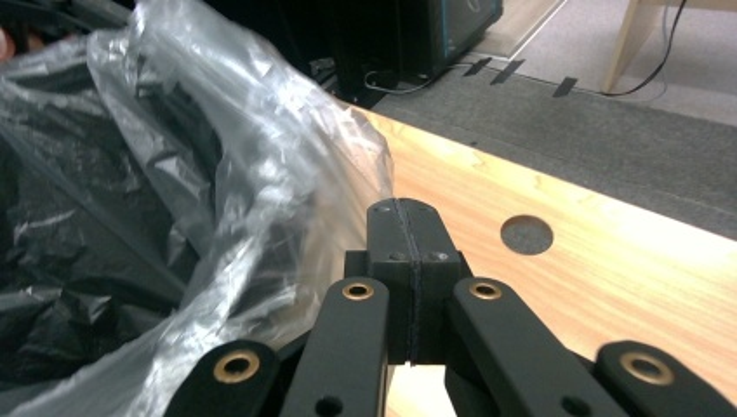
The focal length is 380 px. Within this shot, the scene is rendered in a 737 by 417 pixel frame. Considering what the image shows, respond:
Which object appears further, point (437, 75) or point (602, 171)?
point (437, 75)

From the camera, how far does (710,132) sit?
4.034ft

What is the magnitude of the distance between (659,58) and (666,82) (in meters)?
0.148

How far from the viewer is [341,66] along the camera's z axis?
5.326ft

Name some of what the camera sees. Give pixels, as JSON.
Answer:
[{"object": "clear film", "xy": [263, 157]}]

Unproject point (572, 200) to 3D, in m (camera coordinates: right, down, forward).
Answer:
(0.214, -0.008, 0.392)

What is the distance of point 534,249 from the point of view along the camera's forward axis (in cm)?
36.5

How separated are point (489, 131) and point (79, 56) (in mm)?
1401

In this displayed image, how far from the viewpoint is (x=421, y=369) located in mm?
315

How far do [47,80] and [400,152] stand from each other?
1.194ft

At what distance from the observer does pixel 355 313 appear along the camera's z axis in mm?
64

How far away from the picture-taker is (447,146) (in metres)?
0.482

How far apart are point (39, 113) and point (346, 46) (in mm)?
1520

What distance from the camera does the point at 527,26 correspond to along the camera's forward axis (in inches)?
73.30

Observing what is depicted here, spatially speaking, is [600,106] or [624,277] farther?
[600,106]

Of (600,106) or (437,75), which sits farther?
(437,75)

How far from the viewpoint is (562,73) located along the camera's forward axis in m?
1.573

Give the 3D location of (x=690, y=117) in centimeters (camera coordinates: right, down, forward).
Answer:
(111.1, -31.3, 128.8)
